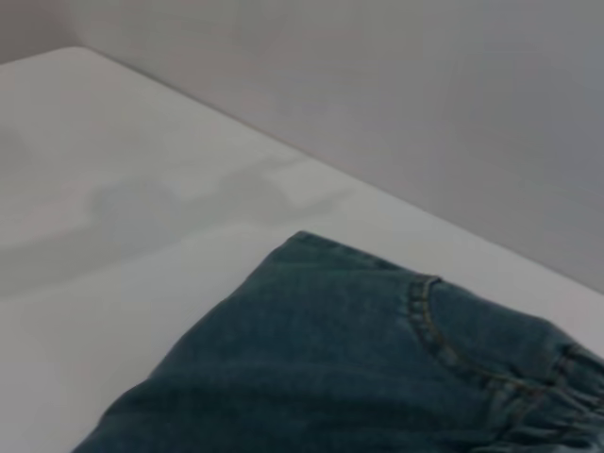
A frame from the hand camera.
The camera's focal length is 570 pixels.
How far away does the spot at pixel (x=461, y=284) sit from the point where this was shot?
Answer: Approx. 16.0 inches.
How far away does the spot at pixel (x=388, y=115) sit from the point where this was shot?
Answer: Approx. 18.2 inches.
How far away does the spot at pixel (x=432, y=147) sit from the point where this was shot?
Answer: Approx. 17.6 inches.
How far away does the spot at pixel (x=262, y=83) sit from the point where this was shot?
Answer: Approx. 21.7 inches.
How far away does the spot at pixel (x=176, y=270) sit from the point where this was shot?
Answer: Approx. 16.5 inches.
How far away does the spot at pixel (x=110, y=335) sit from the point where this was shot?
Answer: Approx. 14.6 inches.
